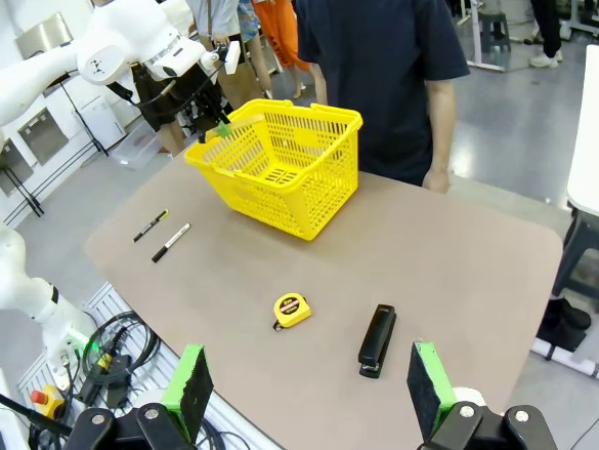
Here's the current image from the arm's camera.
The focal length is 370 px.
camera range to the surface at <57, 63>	19.5 inches
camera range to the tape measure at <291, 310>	26.0 inches
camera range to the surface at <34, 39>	111.3 inches
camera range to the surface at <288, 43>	116.0 inches
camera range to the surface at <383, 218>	30.5 inches
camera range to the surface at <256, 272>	30.4 inches
